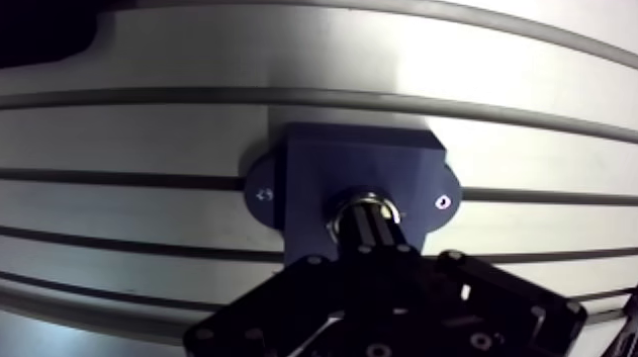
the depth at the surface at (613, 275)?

Roughly 26 cm.

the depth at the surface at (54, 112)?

Roughly 18 cm.

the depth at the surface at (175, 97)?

Roughly 19 cm.

